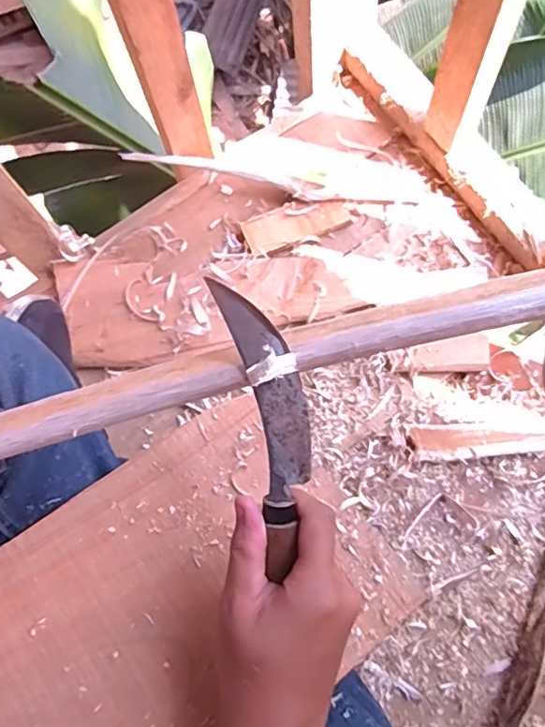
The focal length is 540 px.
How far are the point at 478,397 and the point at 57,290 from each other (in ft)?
1.562

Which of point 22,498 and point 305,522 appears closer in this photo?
point 305,522

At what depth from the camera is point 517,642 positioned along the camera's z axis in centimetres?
46.8

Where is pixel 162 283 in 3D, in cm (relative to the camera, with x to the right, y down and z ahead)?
(-12.1, -8.8, 61.8)

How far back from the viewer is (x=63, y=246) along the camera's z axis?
62.3 cm

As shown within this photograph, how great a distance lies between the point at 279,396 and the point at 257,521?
0.065m

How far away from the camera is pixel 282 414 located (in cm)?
26.1

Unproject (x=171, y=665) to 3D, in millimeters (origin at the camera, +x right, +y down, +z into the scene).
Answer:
(-62, 186, 330)

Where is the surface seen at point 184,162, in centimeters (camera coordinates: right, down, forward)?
(-9.7, -22.4, 63.0)

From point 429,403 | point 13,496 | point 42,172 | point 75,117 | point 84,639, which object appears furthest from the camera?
point 42,172

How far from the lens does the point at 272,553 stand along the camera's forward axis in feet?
0.883

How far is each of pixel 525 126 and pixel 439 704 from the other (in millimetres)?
1234

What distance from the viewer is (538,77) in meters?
1.233

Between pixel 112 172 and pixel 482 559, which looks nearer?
pixel 482 559

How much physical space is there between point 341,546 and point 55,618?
0.614 ft

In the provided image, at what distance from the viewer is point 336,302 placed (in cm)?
58.0

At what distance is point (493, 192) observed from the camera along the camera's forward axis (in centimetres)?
57.7

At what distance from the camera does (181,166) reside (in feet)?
2.151

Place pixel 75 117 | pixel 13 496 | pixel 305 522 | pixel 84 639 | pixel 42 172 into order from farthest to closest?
pixel 42 172 → pixel 75 117 → pixel 13 496 → pixel 84 639 → pixel 305 522

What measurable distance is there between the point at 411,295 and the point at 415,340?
0.351m

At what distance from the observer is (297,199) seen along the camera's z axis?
61.8 centimetres

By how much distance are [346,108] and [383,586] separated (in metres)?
0.559

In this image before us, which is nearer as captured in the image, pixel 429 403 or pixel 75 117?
pixel 429 403
